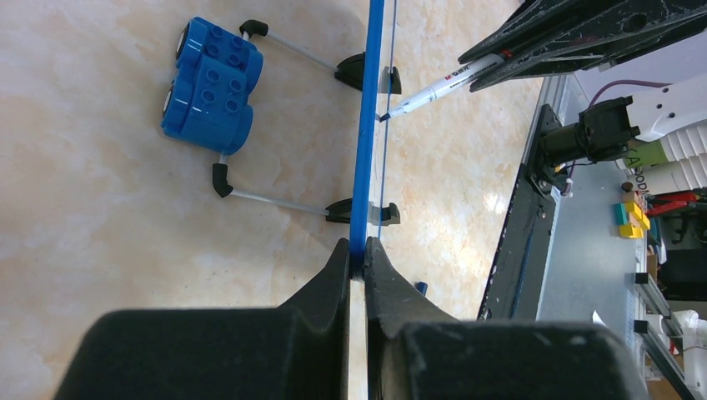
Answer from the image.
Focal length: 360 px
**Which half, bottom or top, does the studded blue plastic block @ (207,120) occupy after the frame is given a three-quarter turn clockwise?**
bottom

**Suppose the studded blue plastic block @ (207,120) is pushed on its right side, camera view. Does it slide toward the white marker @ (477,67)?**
no

